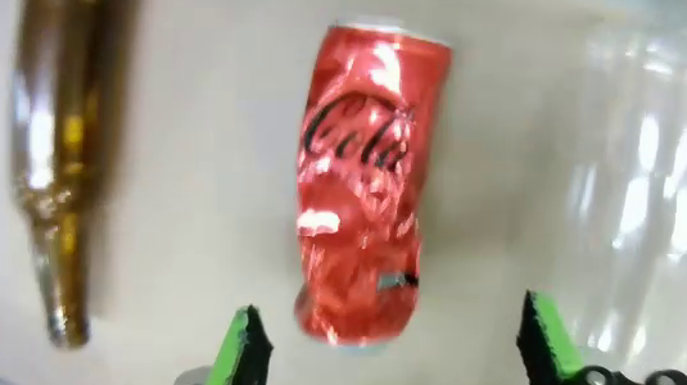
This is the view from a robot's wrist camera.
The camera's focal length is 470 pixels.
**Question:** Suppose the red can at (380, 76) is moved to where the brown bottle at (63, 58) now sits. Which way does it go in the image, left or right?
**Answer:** Left.

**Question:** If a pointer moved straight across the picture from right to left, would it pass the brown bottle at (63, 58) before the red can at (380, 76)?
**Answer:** No.

